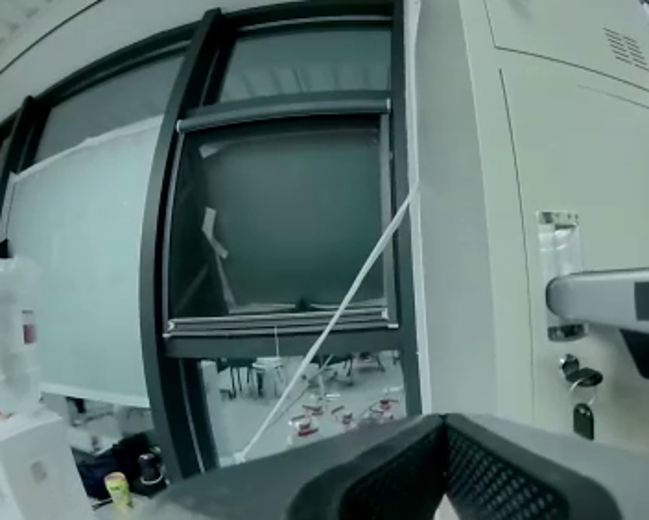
Using depth, how far is the spot at (345,203) from the handle @ (559,236)?
A. 157 centimeters
B. 91 centimeters
C. 53 centimeters
Answer: B
Which one is closer up, the handle @ (559,236) or the spot at (318,292)?
A. the spot at (318,292)
B. the handle @ (559,236)
Answer: B
From the camera, how far is the spot at (524,292)?
A. 24 centimeters
B. 16 centimeters
C. 52 centimeters
D. 35 centimeters
Answer: B
